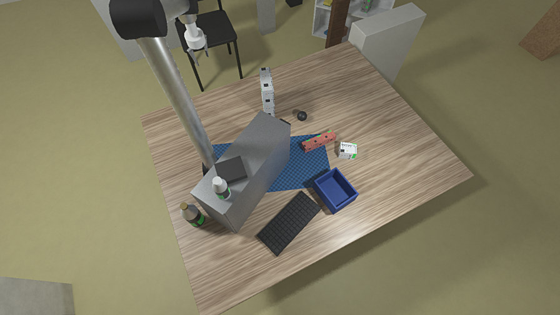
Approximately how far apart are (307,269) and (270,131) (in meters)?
1.057

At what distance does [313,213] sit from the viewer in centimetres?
125.4

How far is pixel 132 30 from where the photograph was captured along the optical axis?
0.590 m

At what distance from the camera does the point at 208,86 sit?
8.290ft

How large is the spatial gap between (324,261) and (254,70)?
182.1cm

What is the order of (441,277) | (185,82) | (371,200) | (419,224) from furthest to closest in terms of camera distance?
(185,82), (419,224), (441,277), (371,200)

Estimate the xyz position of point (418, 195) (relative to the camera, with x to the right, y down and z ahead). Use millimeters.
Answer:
(669, 186, 1307)

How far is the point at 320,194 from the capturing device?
50.25 inches

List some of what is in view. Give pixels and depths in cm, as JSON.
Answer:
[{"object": "keyboard", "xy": [289, 222], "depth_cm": 123.6}, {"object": "box", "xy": [267, 90], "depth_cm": 133.6}, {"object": "bin", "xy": [334, 190], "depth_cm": 132.1}]

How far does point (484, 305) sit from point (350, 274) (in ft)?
2.635

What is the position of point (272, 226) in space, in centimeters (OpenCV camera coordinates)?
(-3.5, 31.3, 122.7)

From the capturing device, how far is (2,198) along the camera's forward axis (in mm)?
2013

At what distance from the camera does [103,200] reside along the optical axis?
78.61 inches

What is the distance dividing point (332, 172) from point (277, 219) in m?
0.344

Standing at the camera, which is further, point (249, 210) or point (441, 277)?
point (441, 277)

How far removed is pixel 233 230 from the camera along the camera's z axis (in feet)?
3.856

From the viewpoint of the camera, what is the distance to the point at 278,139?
112.1 cm

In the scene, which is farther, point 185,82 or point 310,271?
point 185,82
